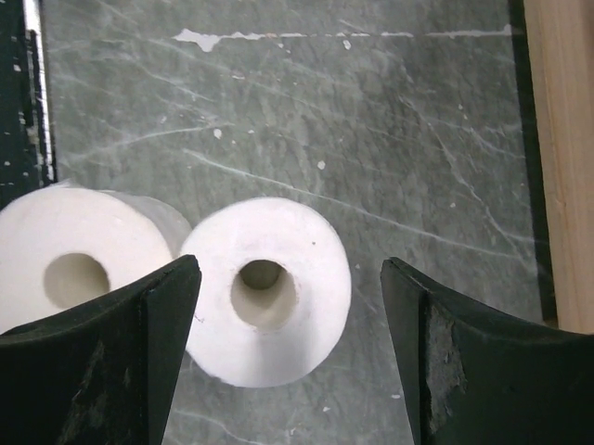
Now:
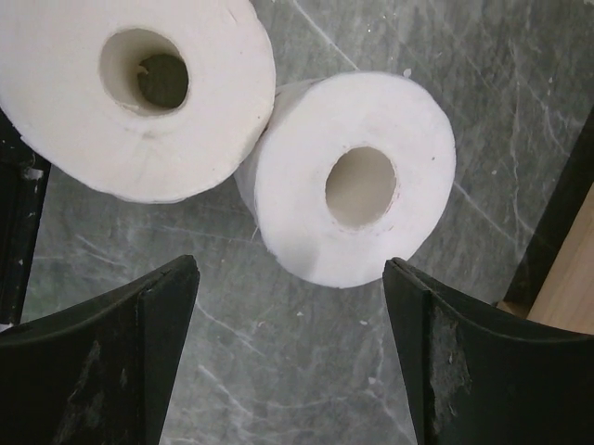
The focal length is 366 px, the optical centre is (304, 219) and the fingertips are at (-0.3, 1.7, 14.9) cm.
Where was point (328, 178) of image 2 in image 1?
[231, 298]
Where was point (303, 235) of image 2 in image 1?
[233, 351]
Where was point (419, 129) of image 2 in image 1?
[288, 227]
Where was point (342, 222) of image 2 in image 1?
[262, 327]
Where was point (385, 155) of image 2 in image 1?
[270, 260]
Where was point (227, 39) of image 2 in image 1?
[122, 234]
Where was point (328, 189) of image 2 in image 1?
[237, 306]
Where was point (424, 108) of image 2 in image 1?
[284, 211]
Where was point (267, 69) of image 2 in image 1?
[157, 240]
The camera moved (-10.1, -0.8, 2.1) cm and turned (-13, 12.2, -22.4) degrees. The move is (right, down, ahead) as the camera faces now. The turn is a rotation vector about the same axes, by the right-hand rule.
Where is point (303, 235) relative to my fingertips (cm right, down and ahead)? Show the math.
Match in image 1: (233, 351)
Lens distortion: small
Corrected for the turn = (233, 351) rotated by (13, -12.2, 22.4) degrees = (123, 218)
Parallax in x = 123 - 303 = -180 px
Pixels from centre = 123 - 304 = -181 px
Depth = (focal length * move right - pixels from centre * move ahead) / parallax = (366 * (-10.1) - (-181) * 2.1) / (-180) = (-3696.6 - (-380.1)) / (-180) = -3316.5 / (-180) = 18.4 cm
Right of the camera = (x - centre x) * depth / focal length = (303 - 304) * 18.4 / 366 = -0.1 cm
Down from the camera = (y - centre y) * depth / focal length = (235 - 219) * 18.4 / 366 = 0.8 cm
From the fingertips = (right, down, depth) - fingertips = (-0.1, 0.8, 18.4) - (-0.3, 1.7, 14.9) = (0.2, -0.9, 3.5) cm
Between the fingers? no
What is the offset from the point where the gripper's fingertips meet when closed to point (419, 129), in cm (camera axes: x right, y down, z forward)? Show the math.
Match in image 1: (288, 227)
Lens distortion: small
Corrected for the turn = (288, 227) rotated by (13, -12.2, 22.4) degrees = (223, 121)
Parallax in x = 223 - 419 = -196 px
Pixels from centre = 223 - 304 = -81 px
Depth = (focal length * move right - pixels from centre * move ahead) / parallax = (366 * (-10.1) - (-81) * 2.1) / (-196) = (-3696.6 - (-170.1)) / (-196) = -3526.5 / (-196) = 18.0 cm
Right of the camera = (x - centre x) * depth / focal length = (419 - 304) * 18.0 / 366 = 5.7 cm
Down from the camera = (y - centre y) * depth / focal length = (129 - 219) * 18.0 / 366 = -4.4 cm
From the fingertips = (right, down, depth) - fingertips = (5.7, -4.4, 18.0) - (-0.3, 1.7, 14.9) = (6.0, -6.1, 3.1) cm
Between the fingers? no
